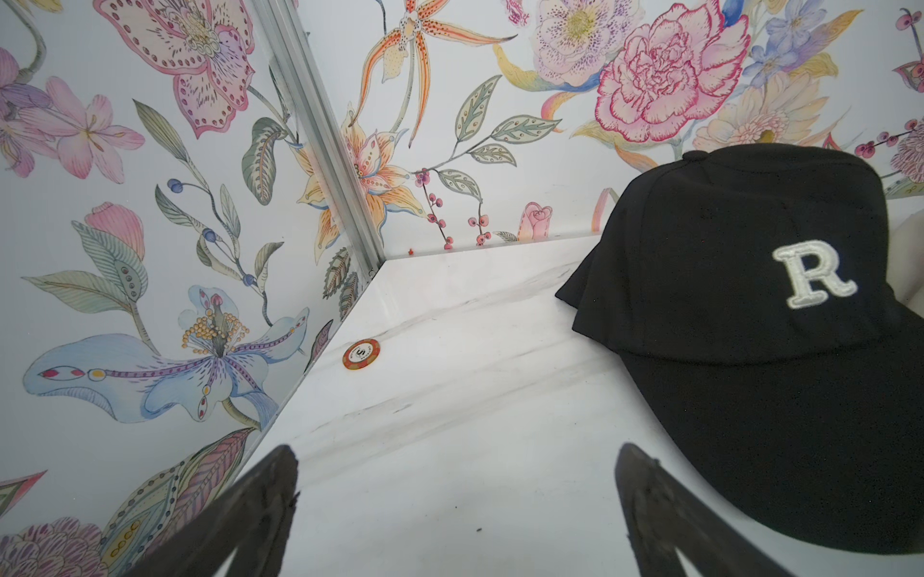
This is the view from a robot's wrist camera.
With respect to the fingers, the black cap at pixel (729, 285) is located on the right.
In the pointing direction, the distance still to close between the jaws and the black cap at pixel (729, 285) is 109 mm.
The orange poker chip at pixel (361, 353) is located 262 mm from the end effector's fingertips.
